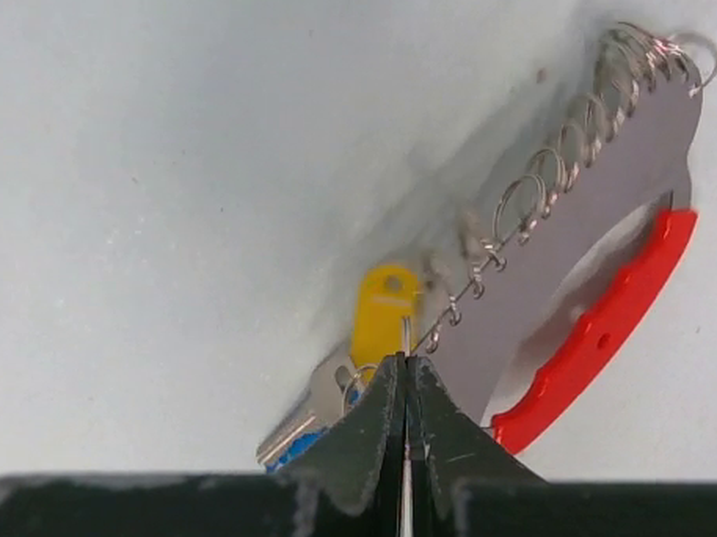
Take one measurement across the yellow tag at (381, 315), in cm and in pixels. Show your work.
Real size ~ 2.1 cm
Edge pixels: (354, 314), (417, 317)
Apparent size = sqrt((417 - 354)**2 + (317 - 314)**2) = 63 px
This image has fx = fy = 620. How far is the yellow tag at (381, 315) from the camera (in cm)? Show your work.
Depth = focal length * real size / apparent size = 620 * 2.1 / 63 = 20.7 cm
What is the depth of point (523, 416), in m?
0.236
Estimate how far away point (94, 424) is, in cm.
20.4
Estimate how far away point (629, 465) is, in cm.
27.2
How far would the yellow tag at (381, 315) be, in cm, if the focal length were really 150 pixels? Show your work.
Depth = focal length * real size / apparent size = 150 * 2.1 / 63 = 5.0 cm
